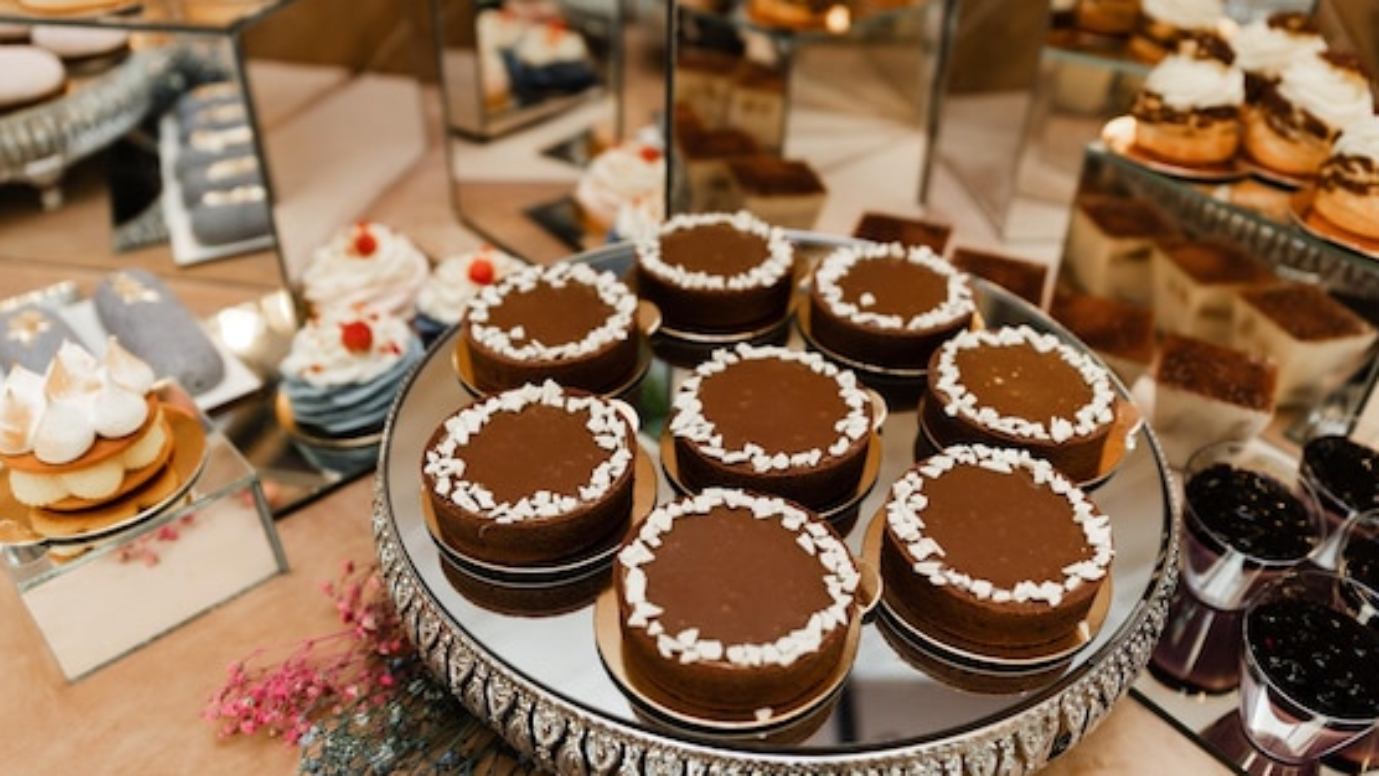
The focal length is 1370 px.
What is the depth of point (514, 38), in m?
0.894
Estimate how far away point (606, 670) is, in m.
0.428
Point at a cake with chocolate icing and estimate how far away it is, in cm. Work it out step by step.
Location: (735, 606)
Opposite edges: (616, 598), (856, 613)
Span in the image = √((856 - 616)² + (613 - 598)²) = 240 px
Real span ≈ 7.5 cm
Distance = focal length × real span / span in the image = 1370 × 7.5 / 240 = 42.8 cm
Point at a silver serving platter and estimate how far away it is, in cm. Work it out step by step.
Location: (879, 710)
Opposite edges: (410, 628), (1124, 687)
Span in the image = √((1124 - 410)² + (687 - 628)²) = 716 px
Real span ≈ 22.2 cm
Distance = focal length × real span / span in the image = 1370 × 22.2 / 716 = 42.5 cm
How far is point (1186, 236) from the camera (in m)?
0.696
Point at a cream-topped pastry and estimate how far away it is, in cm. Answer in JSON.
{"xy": [80, 430], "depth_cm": 49.4}
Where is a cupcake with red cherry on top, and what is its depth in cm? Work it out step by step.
Location: (345, 373)
Opposite edges: (288, 427), (403, 321)
Span in the image = √((403 - 288)² + (427 - 321)²) = 156 px
Real span ≈ 7.1 cm
Distance = focal length × real span / span in the image = 1370 × 7.1 / 156 = 62.4 cm
